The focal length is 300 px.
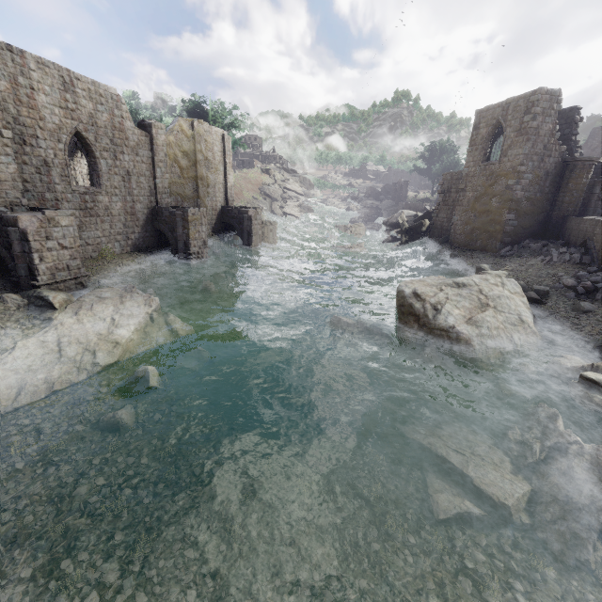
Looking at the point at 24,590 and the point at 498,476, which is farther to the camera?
the point at 498,476

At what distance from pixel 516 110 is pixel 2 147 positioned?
3113 cm

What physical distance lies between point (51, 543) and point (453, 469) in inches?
364

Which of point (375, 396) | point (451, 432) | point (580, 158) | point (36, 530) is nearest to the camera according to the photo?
point (36, 530)

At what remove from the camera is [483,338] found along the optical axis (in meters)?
11.9

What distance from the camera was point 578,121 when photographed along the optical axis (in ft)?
76.5

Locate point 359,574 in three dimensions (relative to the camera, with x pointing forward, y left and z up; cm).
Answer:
(595, -116, -540)

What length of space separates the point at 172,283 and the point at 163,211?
6.88 m

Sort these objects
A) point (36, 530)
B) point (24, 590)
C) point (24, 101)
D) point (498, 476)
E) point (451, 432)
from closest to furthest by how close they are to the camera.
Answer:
1. point (24, 590)
2. point (36, 530)
3. point (498, 476)
4. point (451, 432)
5. point (24, 101)

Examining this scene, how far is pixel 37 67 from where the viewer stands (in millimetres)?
14328

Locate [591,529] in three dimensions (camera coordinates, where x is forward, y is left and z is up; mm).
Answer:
(6188, -5965, -4689)

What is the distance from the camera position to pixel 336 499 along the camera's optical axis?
24.2 feet

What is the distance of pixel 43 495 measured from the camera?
22.0 ft

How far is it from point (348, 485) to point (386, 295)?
1485 centimetres

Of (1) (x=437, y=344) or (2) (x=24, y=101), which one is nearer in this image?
(1) (x=437, y=344)

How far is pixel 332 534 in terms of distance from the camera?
21.7 ft

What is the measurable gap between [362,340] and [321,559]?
8.59 meters

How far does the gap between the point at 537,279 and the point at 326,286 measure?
12.9 metres

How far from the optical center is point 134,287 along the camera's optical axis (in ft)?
49.3

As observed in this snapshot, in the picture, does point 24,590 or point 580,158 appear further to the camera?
point 580,158

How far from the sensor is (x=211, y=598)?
545 centimetres

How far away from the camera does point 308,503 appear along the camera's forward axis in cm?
724

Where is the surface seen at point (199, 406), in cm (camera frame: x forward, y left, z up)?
(981, 330, -345)
